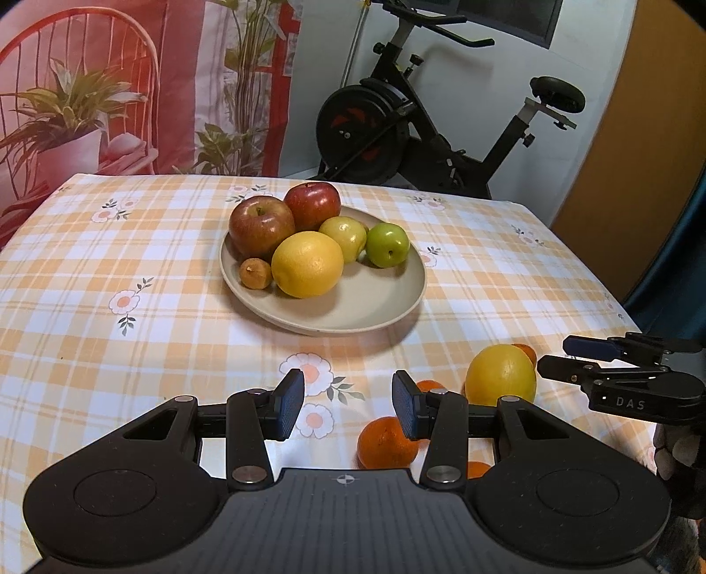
* **the exercise bike at 419,132 camera depth:** 117.4 cm
* **the beige plate at 375,304 depth (from camera):** 30.1 cm
* **viewer distance to the large yellow citrus at 501,375:** 21.2 cm
* **camera-to-point 157,168 distance:** 62.7 cm
* **the exercise bike at 419,132–point 144,390 distance:** 129.3 cm
* **point 450,97 vs point 298,290 nearer camera:** point 298,290
